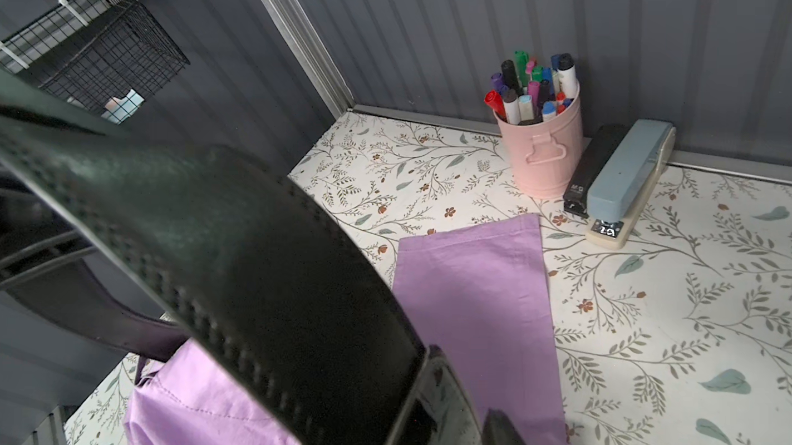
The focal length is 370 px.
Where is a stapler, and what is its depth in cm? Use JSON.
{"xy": [618, 194], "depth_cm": 36.4}
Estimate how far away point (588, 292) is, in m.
0.384
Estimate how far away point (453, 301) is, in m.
0.435
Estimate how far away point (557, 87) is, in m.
0.398
